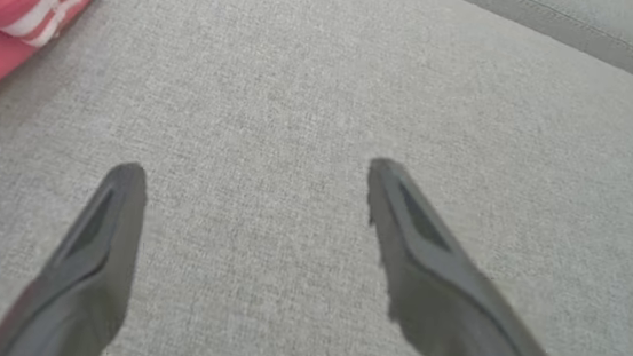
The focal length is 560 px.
<question>At what distance from the camera does the point at column 189, row 135 appear? Answer in a sentence.</question>
<answer>That's 21.3 centimeters.</answer>
<question>I want to know how far the point at column 64, row 53 is from the camera. Tell me briefly.</question>
<answer>Somewhere near 21.5 centimeters.</answer>
<question>If I'm looking through this camera, how far away is the point at column 508, row 281? Answer in a sentence.</question>
<answer>Its depth is about 23.3 centimeters.</answer>
<question>I'm trying to figure out how much farther back the point at column 194, row 128 is than the point at column 181, row 276. Any idea? Answer in a sentence.</question>
<answer>The gap is 3.8 centimeters.</answer>
<question>At what distance from the camera does the point at column 54, row 203 appear? Tell me briefly.</question>
<answer>Close to 17.5 centimeters.</answer>
<question>What depth does the camera see the point at column 159, row 232 at? Tell me briefly.</question>
<answer>18.4 centimeters, roughly.</answer>
